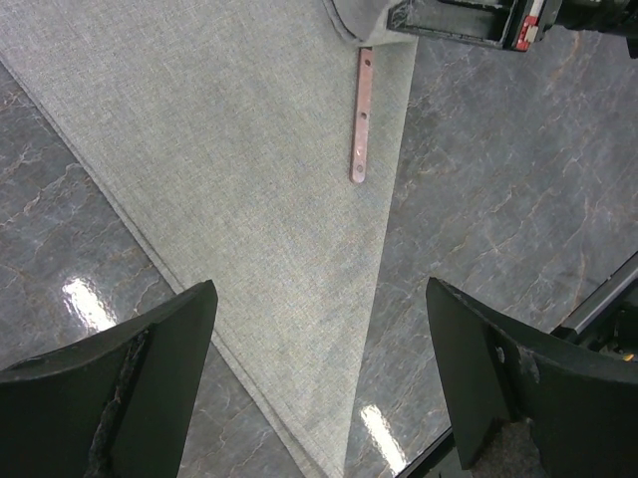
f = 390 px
Given point (213, 188) and point (518, 307), the farther one from the lens is point (518, 307).
Point (342, 26) lies at roughly 33.0 centimetres from the camera.
Point (526, 389) sits 7.6 centimetres from the camera.
The z-distance from the camera to point (241, 374) is 31.2 centimetres.
The depth of point (193, 35) is 28.3 centimetres.
In this image, the depth of point (231, 225) is roughly 30.2 centimetres.
